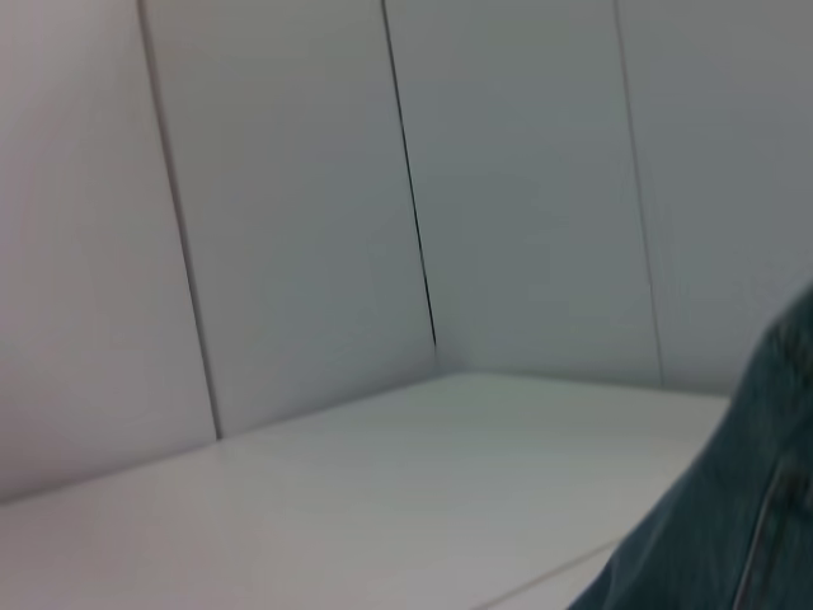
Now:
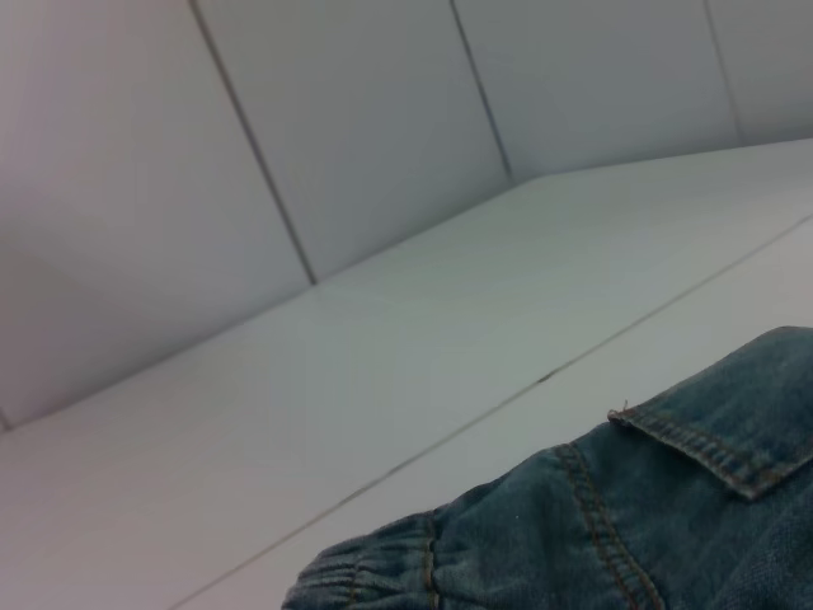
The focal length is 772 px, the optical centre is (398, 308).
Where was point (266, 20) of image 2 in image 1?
[232, 173]
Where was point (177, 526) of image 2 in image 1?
out of view
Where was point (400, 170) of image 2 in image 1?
[333, 338]
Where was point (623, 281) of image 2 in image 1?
[543, 517]
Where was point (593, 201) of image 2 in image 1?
[518, 412]
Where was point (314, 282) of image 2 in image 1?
[220, 437]
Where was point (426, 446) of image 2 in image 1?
out of view
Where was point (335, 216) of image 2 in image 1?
[258, 372]
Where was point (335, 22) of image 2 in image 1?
[299, 188]
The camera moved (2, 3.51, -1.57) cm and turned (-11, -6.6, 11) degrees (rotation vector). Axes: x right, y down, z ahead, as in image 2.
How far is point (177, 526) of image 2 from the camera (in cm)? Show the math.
Same point in image 1: out of view, so can't triangulate
Depth by eye ≈ 46.6 cm
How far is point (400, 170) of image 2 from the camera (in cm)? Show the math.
Same point in image 1: (333, 338)
Lens distortion: small
With the camera's turn undone = (333, 338) rotated by (11, 6.6, -11) degrees = (414, 193)
Shift in y = 193 − 170 = 23 px
Pixels from centre = 193 − 308 = -115 px
Depth = (focal length × move down − pixels from centre × move ahead) / shift = (772 × 3.51 − (-115) × (-1.57)) / 23 = (2709.72 − 180.55) / 23 = 2529.17 / 23 = 110.0 cm
